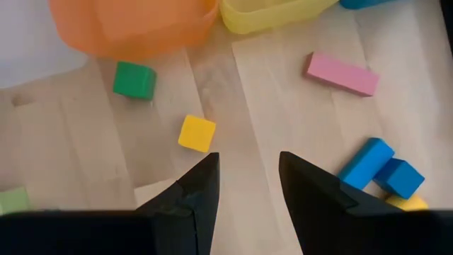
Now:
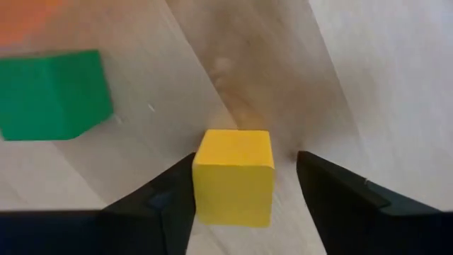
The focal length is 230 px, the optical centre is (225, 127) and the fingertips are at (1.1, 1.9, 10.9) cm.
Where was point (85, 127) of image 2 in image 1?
[147, 97]
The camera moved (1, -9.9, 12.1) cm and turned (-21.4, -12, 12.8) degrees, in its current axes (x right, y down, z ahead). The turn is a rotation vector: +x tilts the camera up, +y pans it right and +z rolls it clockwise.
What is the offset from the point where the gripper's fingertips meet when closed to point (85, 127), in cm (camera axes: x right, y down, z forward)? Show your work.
Same point in image 1: (147, 97)
Lens distortion: small
Without the rotation = (147, 97) rotated by (21.4, 12, -12.8) degrees = (177, 20)
Shift in y = 20 - 127 = -107 px
Pixels from centre = 20 - 127 = -107 px
Depth = (focal length · move down - pixels from centre · move ahead) / shift = (230 · (-9.9) - (-107) · 12.1) / (-107) = (-2277 - (-1294.7)) / (-107) = -982.3 / (-107) = 9.2 cm
Right of the camera = (x - centre x) · depth / focal length = (85 - 225) · 9.2 / 230 = -5.6 cm
Down from the camera = (y - centre y) · depth / focal length = (127 - 127) · 9.2 / 230 = 0.0 cm
From the fingertips = (right, down, depth) - fingertips = (-5.6, 0.0, 9.2) - (1.1, 1.9, 10.9) = (-6.7, -1.9, -1.7) cm
Is that point where the fingertips would close? no
